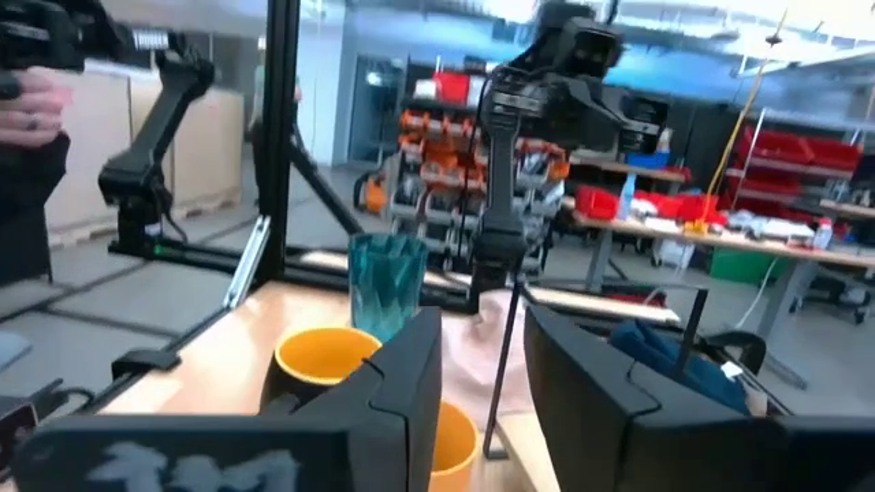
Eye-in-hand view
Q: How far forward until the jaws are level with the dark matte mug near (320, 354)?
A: 0.224 meters
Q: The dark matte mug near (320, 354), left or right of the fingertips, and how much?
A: 0.113 meters to the left
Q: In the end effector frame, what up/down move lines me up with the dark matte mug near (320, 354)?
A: 0.160 meters down
